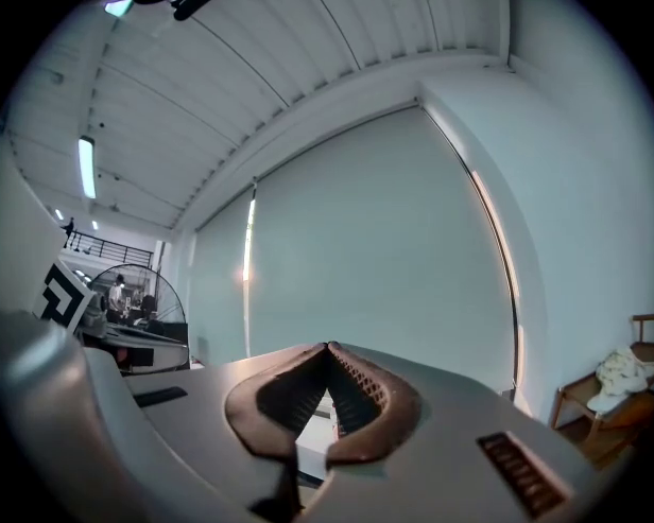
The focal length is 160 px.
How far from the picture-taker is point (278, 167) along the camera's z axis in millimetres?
1714

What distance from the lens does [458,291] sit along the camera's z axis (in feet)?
2.346

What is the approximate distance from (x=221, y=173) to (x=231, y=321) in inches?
78.22

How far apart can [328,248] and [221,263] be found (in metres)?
1.594

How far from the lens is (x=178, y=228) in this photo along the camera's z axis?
9.399ft

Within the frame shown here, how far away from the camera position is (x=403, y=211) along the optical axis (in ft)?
3.090

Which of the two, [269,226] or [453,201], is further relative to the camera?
[269,226]

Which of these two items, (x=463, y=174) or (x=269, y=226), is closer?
(x=463, y=174)

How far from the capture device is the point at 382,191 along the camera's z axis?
1037 millimetres

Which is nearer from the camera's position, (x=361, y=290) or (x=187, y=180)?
(x=361, y=290)

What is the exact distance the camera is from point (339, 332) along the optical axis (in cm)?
98.4

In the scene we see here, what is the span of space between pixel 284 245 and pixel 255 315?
70.9cm

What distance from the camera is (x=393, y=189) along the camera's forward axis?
39.46 inches

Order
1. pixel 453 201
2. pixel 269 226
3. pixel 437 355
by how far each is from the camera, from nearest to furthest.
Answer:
pixel 437 355
pixel 453 201
pixel 269 226

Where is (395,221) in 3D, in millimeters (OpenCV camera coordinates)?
(434, -255, 958)

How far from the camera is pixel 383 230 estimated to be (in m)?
0.983

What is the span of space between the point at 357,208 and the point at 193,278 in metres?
2.969

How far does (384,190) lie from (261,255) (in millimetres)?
1218

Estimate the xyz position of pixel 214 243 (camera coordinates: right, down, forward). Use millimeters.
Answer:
(-1690, -272, 2130)

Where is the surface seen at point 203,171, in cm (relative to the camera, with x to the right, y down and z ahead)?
(-191.0, -139.7, 192.2)

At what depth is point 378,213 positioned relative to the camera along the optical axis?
1.023 metres

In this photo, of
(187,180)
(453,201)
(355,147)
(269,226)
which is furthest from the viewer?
(187,180)

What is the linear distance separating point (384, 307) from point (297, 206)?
109.8cm
